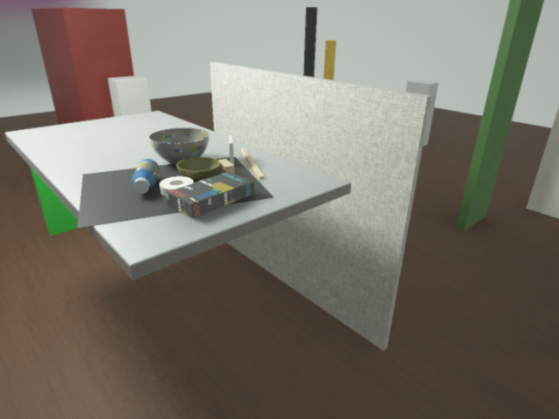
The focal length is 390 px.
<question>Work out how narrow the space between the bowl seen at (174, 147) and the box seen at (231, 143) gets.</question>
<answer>Roughly 1.9 inches.</answer>
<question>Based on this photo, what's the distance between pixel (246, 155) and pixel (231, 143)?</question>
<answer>Roughly 3.6 inches.</answer>
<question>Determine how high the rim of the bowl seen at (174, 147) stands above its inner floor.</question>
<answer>Roughly 2.6 inches.</answer>
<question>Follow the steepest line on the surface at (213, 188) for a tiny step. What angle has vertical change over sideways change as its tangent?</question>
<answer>Roughly 0°.</answer>
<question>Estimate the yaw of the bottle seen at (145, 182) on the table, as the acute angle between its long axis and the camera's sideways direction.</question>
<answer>Roughly 81°.</answer>
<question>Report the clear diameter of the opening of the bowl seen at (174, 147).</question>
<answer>Roughly 5.7 inches.</answer>
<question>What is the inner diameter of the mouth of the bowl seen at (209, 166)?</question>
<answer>Roughly 3.6 inches.</answer>
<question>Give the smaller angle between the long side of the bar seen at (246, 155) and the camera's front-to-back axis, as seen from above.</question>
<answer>Roughly 17°.</answer>
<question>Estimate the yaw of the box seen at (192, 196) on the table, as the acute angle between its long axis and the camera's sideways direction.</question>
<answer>Roughly 47°.</answer>
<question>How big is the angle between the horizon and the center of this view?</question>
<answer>Roughly 26°.</answer>
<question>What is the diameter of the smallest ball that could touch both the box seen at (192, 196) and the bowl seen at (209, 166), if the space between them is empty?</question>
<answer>Roughly 1.2 inches.</answer>
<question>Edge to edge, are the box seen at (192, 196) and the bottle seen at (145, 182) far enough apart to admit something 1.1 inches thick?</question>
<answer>Yep.</answer>
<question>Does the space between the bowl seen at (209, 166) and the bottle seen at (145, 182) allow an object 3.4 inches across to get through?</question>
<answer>Nope.</answer>
